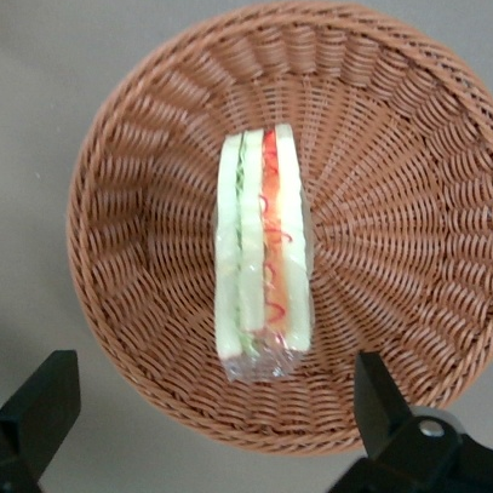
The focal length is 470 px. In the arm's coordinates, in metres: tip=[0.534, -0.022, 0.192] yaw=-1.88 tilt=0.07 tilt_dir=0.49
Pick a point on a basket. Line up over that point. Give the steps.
Basket: pixel (417, 187)
Spot straight below the gripper: (238, 293)
Gap right in the picture ≈ 0.117 m
Gap up in the picture ≈ 0.048 m
Picture right, in the arm's axes = (cos(yaw), sin(yaw)) = (cos(-1.88), sin(-1.88)) = (-0.304, -0.953)
Picture up, in the arm's axes = (-sin(yaw), cos(yaw)) = (0.953, -0.304)
Move = gap right × picture right + gap up × picture up = 0.117 × (-0.304, -0.953) + 0.048 × (0.953, -0.304) = (0.010, -0.126) m
Target = tip + move = (0.534, -0.022) + (0.010, -0.126) = (0.544, -0.148) m
Length of the move = √(0.010² + (-0.126)²) = 0.126 m
Lined up before moving (within 0.02 m)? 0.126 ≥ 0.02, so no
